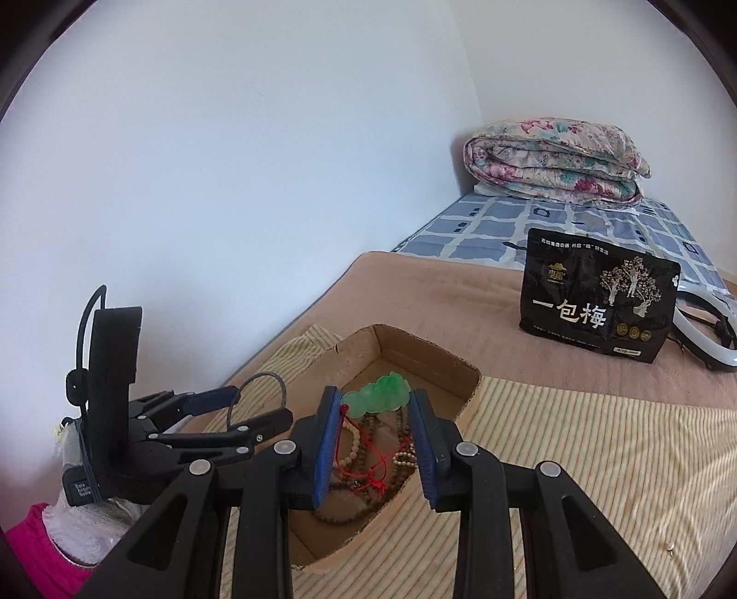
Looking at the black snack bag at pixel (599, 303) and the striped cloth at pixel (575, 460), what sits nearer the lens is the striped cloth.
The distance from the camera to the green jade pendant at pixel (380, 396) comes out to 0.122 meters.
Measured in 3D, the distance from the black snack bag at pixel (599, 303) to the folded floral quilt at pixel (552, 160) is 0.797 meters.
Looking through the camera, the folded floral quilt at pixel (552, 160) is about 0.739 meters away.
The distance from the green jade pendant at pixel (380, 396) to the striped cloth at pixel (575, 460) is 0.252 meters.
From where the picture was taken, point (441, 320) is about 0.446 meters away.
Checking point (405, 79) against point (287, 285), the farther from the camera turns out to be point (405, 79).
